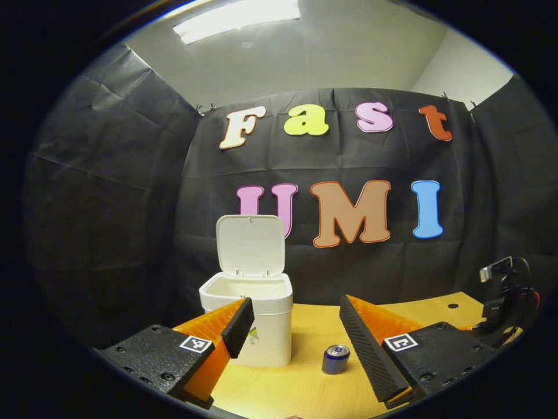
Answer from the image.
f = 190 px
**Question:** Given 0.28 meters, is point <424, 160> nearer the camera than that? Return a boolean.
**Answer:** false

**Question:** So which is further, point <149, 222> or point <393, 150>? Answer in a sentence.
**Answer:** Between point <149, 222> and point <393, 150>, the more distant from the lens is point <149, 222>.

**Question:** So which is further, point <223, 251> or point <403, 244>? Answer in a sentence.
**Answer:** Out of point <223, 251> and point <403, 244>, the one further from the camera is point <403, 244>.

**Question:** Find the depth of point <325, 256>. No need to be exact. Answer in a sentence.
**Answer:** From where the picture was taken, point <325, 256> is about 0.73 meters away.

**Question:** I need to know if point <342, 100> is closer than 2 meters to the camera. Return a boolean.
**Answer:** true

